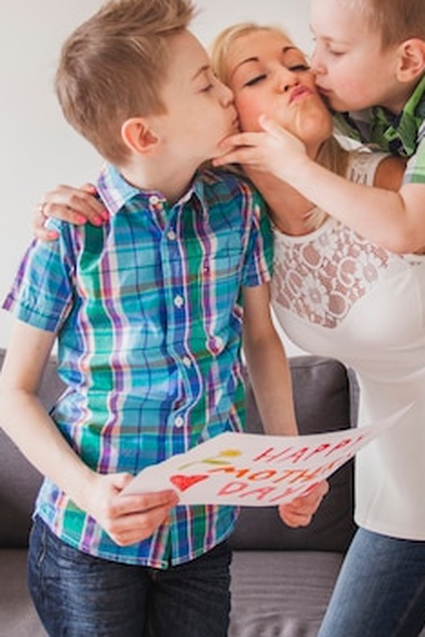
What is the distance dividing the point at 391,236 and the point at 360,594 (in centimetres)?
57

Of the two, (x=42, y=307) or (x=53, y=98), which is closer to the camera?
(x=42, y=307)

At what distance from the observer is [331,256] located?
1436 millimetres

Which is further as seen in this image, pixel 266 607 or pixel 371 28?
pixel 266 607

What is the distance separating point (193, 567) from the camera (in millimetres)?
1369

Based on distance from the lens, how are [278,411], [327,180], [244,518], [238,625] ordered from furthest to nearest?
[244,518] → [238,625] → [278,411] → [327,180]

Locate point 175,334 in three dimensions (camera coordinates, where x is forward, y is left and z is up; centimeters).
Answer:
(133, 5, -2)

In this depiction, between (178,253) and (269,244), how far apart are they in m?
0.17

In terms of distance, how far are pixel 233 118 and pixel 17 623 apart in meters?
1.19

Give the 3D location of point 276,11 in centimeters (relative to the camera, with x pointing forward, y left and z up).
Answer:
(273, -18, 84)

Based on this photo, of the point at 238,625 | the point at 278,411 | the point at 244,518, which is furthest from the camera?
the point at 244,518

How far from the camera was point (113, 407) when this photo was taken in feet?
4.36

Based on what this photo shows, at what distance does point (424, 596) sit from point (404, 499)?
0.56ft

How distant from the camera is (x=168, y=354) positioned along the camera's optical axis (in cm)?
133

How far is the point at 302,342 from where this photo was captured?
155 centimetres

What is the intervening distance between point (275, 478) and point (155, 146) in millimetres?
444

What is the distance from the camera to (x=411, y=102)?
4.49 feet

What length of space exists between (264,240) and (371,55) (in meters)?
0.30

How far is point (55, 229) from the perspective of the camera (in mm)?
1318

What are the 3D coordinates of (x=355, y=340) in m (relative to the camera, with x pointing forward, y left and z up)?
(1.45, -0.20, -0.03)

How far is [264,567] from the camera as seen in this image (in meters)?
2.34

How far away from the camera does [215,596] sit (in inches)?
54.3

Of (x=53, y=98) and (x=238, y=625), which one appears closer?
(x=238, y=625)
